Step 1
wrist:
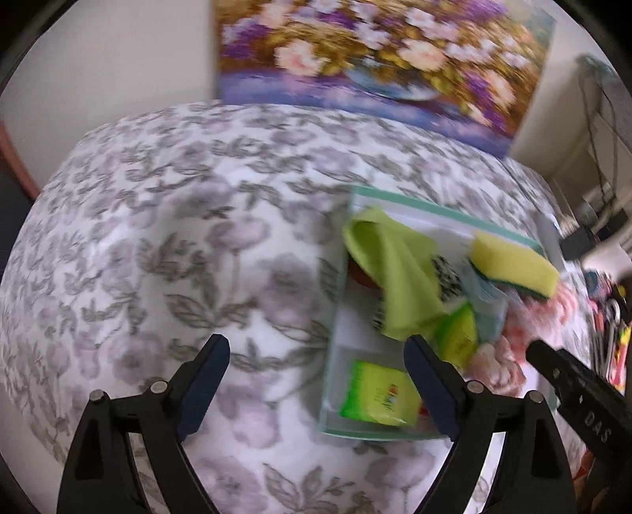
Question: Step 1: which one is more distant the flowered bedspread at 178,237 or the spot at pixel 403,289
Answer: Looks like the flowered bedspread at 178,237.

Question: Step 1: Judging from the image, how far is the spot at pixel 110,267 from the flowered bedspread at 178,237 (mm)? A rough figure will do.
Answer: It comes to 105 mm.

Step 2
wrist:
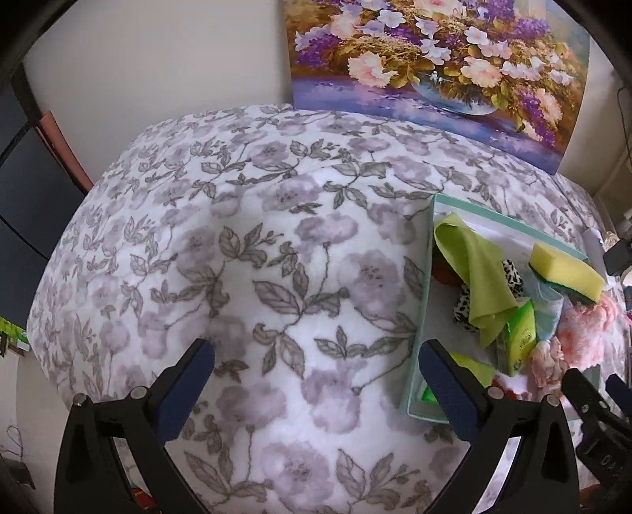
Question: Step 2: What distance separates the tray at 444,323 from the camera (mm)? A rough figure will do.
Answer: 207 mm from the camera.

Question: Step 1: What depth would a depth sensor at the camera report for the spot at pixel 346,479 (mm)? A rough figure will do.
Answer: Maybe 151 mm.

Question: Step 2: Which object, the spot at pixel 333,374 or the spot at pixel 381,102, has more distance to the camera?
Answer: The spot at pixel 381,102 is further away.

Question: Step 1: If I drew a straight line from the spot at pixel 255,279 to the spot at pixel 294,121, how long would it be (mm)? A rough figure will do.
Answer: Around 277 mm, point to point.

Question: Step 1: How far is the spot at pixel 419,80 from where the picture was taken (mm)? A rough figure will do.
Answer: The spot at pixel 419,80 sits about 287 mm away.

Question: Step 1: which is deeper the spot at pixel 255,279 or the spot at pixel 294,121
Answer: The spot at pixel 294,121 is deeper.

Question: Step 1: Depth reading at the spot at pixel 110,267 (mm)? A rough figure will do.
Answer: About 217 mm.

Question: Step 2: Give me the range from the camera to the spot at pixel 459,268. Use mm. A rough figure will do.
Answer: It's about 182 mm away.

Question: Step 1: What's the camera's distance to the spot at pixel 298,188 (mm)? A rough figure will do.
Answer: About 275 mm.

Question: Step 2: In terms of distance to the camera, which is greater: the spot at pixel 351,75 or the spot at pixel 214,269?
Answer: Looks like the spot at pixel 351,75.

